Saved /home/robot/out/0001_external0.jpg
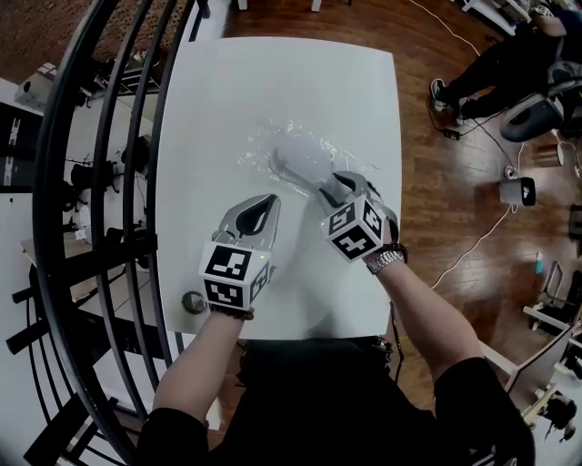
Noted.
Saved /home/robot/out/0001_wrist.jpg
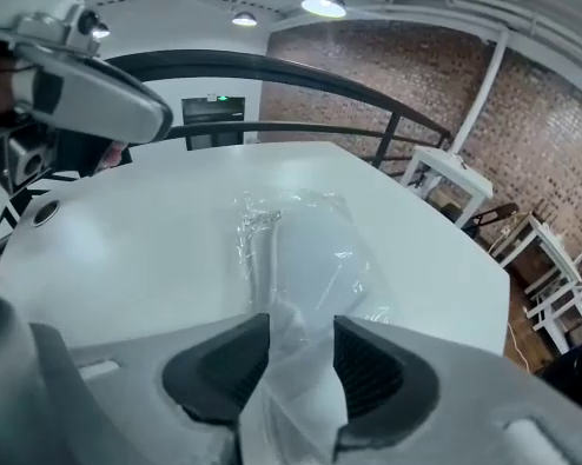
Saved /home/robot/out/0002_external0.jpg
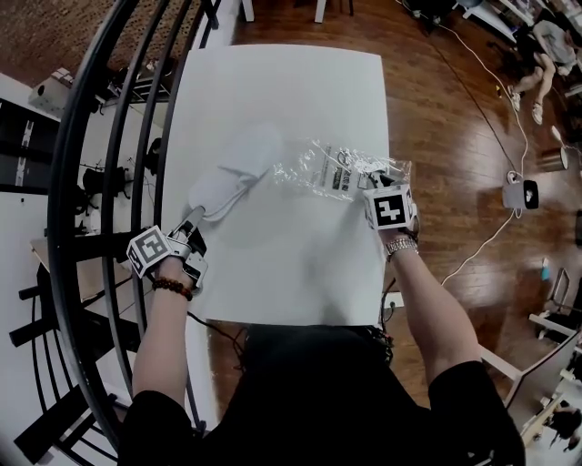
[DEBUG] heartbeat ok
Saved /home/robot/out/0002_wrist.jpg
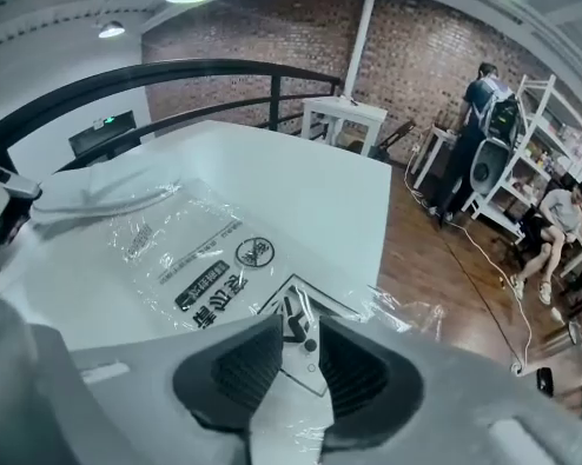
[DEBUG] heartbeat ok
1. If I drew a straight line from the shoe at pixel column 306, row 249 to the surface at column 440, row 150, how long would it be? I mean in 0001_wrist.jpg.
roughly 181.2cm
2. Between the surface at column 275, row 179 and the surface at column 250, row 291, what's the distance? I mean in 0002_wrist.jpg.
Somewhere around 18.9cm.
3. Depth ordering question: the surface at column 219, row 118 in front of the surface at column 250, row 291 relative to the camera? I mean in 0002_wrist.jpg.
No.
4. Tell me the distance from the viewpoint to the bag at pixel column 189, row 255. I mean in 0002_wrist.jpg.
About 17.3cm from the camera.
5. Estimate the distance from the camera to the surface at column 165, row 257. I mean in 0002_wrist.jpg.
It's about 16.9cm away.
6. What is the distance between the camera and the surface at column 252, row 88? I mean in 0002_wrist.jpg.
Approximately 237.0cm.
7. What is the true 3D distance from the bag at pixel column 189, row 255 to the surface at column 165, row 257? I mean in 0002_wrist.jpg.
It's about 2.8cm.
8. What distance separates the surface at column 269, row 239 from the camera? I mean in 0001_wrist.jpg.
Around 20.6cm.
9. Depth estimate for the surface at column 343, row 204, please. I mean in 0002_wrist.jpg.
Approximately 24.6cm.
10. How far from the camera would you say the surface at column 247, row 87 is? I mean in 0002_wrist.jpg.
The depth is 237.7cm.
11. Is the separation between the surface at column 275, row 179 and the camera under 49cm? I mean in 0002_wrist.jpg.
Yes.
